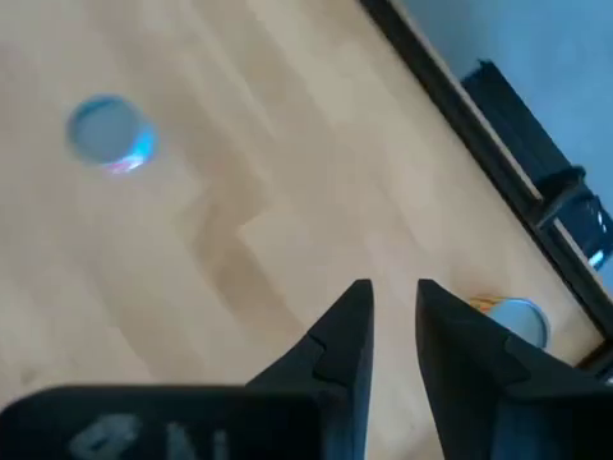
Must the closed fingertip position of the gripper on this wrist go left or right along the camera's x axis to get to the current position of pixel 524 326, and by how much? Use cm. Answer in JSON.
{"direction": "right", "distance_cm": 17.3}

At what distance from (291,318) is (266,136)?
184 millimetres

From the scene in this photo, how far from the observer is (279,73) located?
42.8 centimetres

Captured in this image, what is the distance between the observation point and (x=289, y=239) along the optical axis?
41.6 cm

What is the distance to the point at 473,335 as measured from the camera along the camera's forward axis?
0.070 meters

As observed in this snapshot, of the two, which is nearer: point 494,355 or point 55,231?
point 494,355

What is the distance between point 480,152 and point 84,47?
413 millimetres

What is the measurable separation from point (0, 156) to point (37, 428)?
0.480 m

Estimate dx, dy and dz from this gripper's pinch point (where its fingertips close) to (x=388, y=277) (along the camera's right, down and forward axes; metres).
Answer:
(0.062, 0.030, 0.304)

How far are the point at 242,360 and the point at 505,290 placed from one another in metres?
0.274

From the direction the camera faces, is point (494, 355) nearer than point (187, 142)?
Yes

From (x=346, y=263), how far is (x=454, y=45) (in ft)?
3.877

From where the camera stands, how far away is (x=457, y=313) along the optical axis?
3.14 inches

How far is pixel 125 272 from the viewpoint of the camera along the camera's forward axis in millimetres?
415

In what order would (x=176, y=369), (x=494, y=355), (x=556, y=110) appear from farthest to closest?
1. (x=556, y=110)
2. (x=176, y=369)
3. (x=494, y=355)

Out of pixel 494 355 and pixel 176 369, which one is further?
pixel 176 369

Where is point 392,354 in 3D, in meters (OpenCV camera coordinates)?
(0.086, 0.124, 0.407)

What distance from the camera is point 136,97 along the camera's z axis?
1.402ft

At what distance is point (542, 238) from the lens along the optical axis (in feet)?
1.312

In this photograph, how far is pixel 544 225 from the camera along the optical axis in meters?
0.392

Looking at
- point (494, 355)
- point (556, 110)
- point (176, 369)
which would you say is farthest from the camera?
point (556, 110)

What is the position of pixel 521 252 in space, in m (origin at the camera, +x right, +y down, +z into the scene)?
(0.224, 0.023, 0.411)

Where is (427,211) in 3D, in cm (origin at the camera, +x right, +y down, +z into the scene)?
(12.4, -1.9, 41.6)

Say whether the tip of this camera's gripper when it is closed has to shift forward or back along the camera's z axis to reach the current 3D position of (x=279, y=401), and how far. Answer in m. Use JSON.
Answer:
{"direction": "back", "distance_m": 0.074}

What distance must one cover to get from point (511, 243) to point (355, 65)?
9.70 inches

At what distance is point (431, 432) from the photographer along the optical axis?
40.1 centimetres

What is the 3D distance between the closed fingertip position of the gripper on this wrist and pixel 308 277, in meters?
0.307
